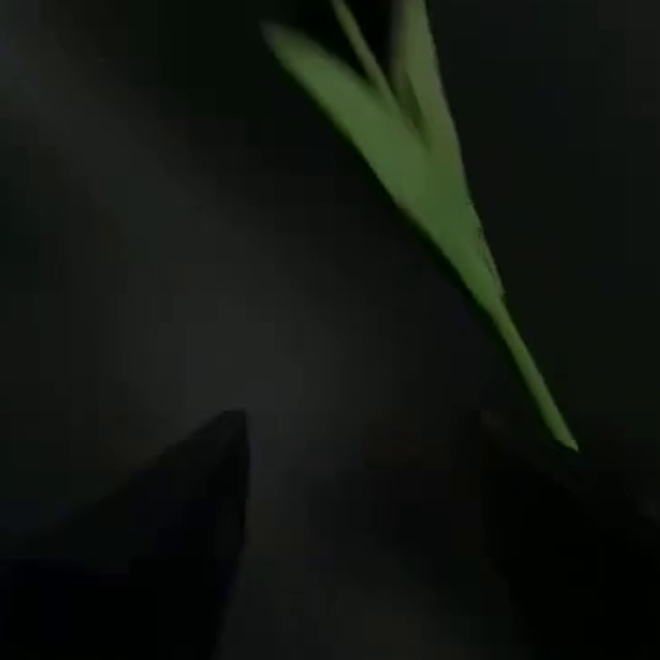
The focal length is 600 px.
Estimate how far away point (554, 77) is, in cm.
18.5
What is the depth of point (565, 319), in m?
0.170
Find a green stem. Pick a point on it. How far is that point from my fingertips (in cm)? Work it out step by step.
Where the fingertips would meet: pixel (368, 434), depth ≈ 10.9 cm
Green stem: pixel (527, 365), depth ≈ 16.8 cm
Forward = object depth − fingertip depth = 16.8 − 10.9 = 5.9 cm
Right of the fingertips ≈ 5.1 cm
Down from the fingertips ≈ -0.9 cm
Distance = √(forward² + right² + down²) = √(5.9² + 5.1² + (-0.9)²) = 7.9 cm
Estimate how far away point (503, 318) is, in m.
0.171
